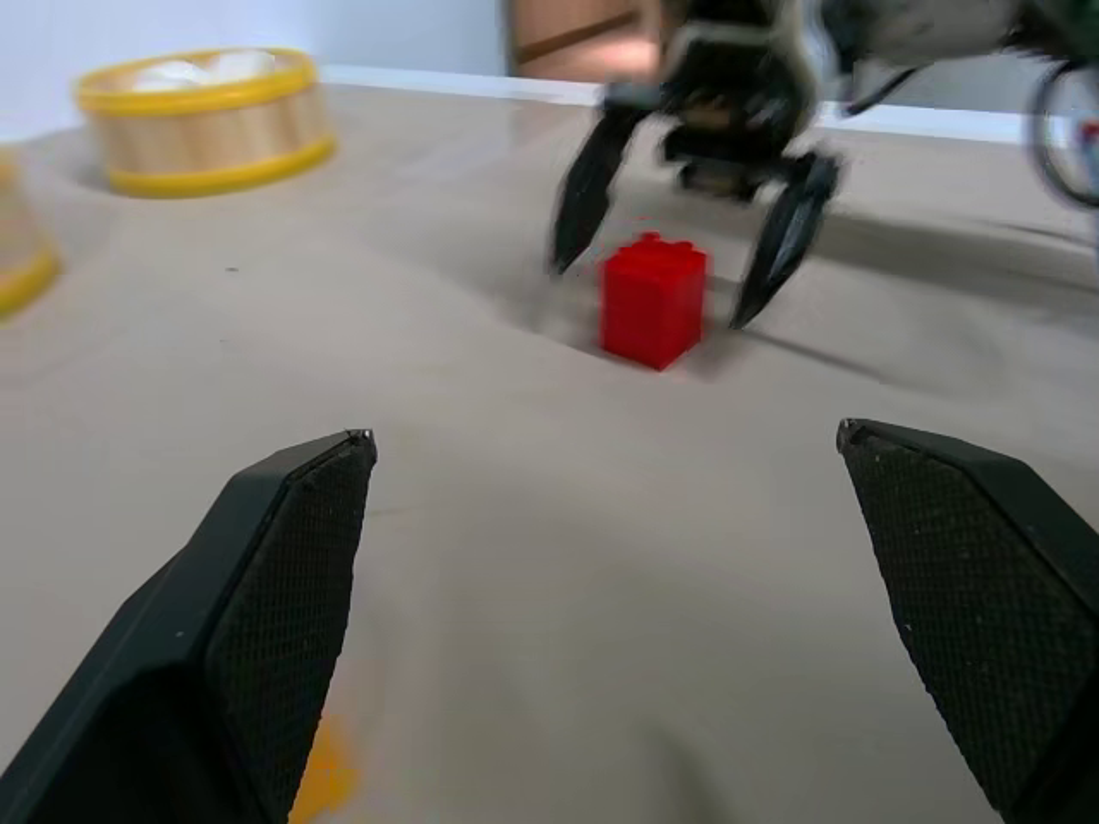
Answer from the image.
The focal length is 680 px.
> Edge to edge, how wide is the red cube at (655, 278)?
That'd be about 3.8 cm.
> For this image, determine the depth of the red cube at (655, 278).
The depth is 23.5 cm.
